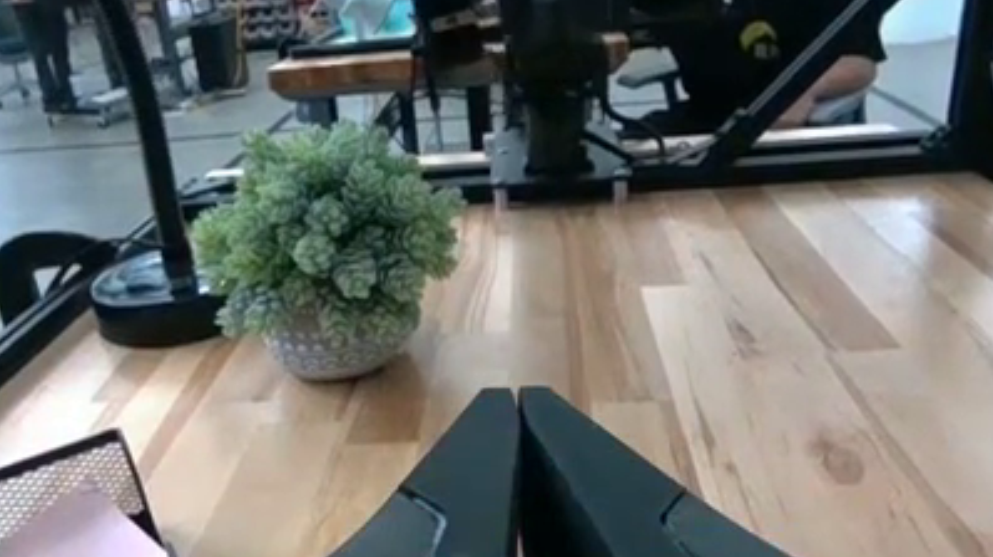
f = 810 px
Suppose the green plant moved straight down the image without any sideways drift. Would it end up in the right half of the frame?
no
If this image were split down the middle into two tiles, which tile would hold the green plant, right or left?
left
